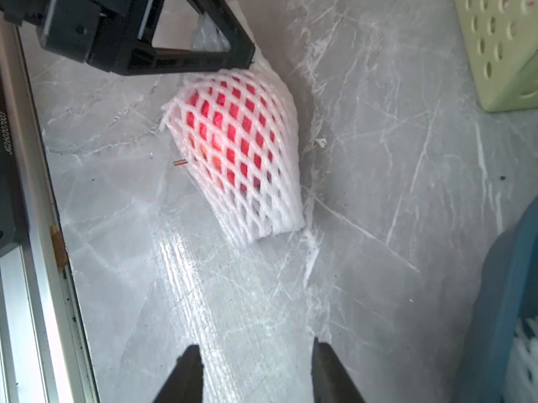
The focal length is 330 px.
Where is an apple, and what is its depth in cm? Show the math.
Location: (206, 121)
Endpoints: (188, 128), (275, 141)
Span in the image = sqrt((275 - 188)^2 + (141 - 128)^2) = 88 px
Real span ≈ 5.1 cm
Depth = focal length * real span / span in the image = 330 * 5.1 / 88 = 19.1 cm
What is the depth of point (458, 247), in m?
0.181
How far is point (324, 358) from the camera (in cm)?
8.5
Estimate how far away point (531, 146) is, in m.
0.187
